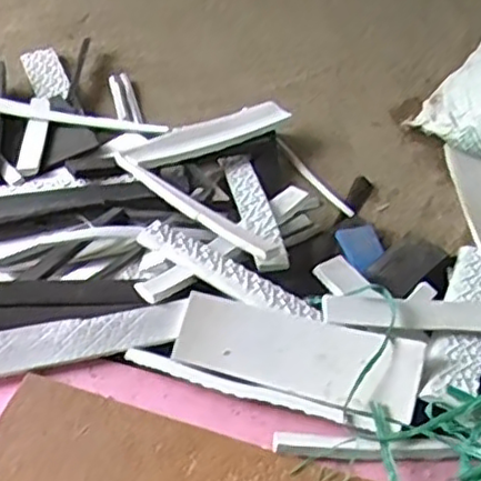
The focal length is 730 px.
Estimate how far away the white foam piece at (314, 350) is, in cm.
75.9
